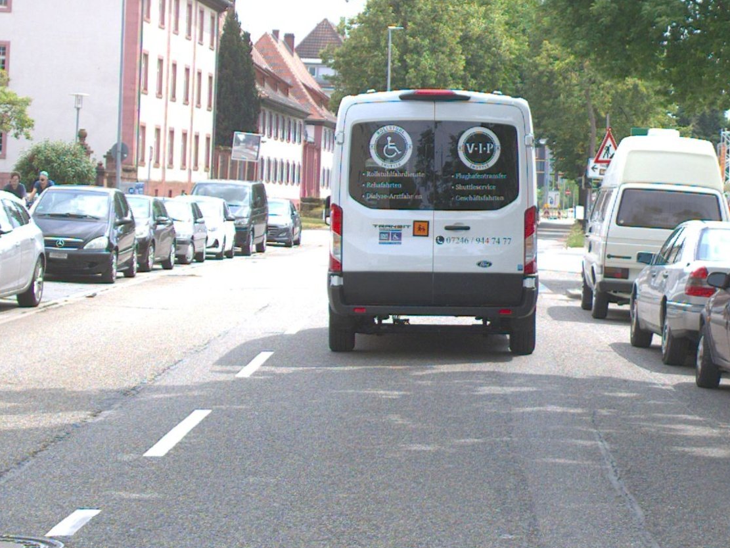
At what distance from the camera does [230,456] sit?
520 inches

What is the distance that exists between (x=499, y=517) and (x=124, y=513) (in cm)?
179

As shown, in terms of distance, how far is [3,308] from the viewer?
26.7m

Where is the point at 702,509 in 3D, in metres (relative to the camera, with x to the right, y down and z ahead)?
(1.70, 1.18, 11.31)

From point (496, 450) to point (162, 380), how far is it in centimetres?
554

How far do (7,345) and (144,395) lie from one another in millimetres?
5317

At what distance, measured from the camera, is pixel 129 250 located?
123ft

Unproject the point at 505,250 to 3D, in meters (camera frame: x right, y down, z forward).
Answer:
(1.28, -0.21, 20.36)

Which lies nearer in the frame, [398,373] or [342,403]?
[342,403]

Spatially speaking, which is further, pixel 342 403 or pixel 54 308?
pixel 54 308

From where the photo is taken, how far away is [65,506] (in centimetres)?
1093

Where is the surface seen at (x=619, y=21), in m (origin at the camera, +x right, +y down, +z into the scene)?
(4.89, -4.82, 43.02)

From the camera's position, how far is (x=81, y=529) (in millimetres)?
10281

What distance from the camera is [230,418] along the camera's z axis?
1552 cm

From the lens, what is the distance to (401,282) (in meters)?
20.3

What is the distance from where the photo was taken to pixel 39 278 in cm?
2842

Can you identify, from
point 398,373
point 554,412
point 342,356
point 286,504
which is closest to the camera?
point 286,504

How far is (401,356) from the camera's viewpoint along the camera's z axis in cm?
2120

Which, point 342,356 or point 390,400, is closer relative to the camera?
point 390,400

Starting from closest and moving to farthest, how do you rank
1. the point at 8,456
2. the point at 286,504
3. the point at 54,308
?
the point at 286,504 → the point at 8,456 → the point at 54,308

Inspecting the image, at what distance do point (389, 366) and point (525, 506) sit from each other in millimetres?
8925

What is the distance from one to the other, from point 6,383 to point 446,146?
185 inches

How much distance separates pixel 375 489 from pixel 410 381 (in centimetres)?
672
